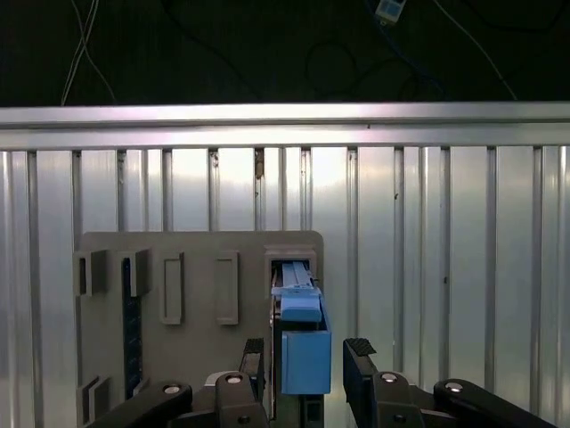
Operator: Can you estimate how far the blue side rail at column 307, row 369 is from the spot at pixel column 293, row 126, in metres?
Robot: 0.211 m
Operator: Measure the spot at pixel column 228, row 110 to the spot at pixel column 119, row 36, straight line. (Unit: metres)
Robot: 1.075 m
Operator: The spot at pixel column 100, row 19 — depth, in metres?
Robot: 1.129 m
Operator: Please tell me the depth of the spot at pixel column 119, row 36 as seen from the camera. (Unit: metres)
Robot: 1.127 m
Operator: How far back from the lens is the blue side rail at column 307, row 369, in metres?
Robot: 0.146 m
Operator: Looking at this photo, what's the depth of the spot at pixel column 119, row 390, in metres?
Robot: 0.299 m
